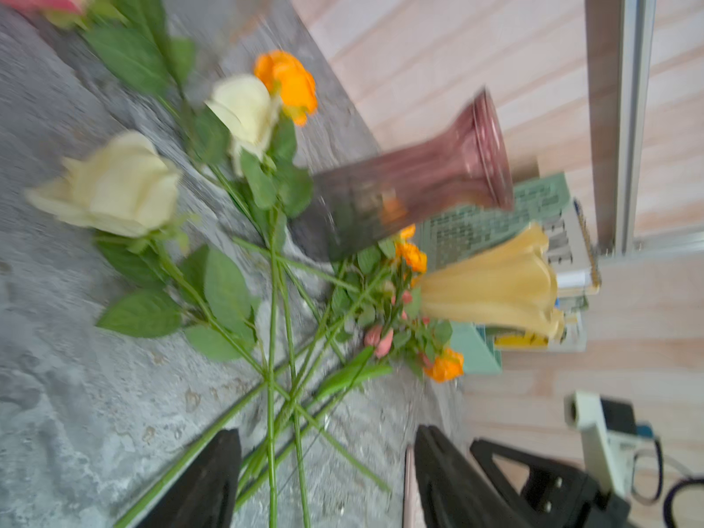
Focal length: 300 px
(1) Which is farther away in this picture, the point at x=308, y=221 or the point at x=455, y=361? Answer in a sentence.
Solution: That would be the point at x=455, y=361.
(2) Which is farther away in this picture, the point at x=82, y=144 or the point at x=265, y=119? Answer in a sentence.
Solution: That would be the point at x=265, y=119.
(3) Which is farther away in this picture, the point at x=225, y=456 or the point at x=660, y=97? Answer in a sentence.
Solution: That would be the point at x=660, y=97.
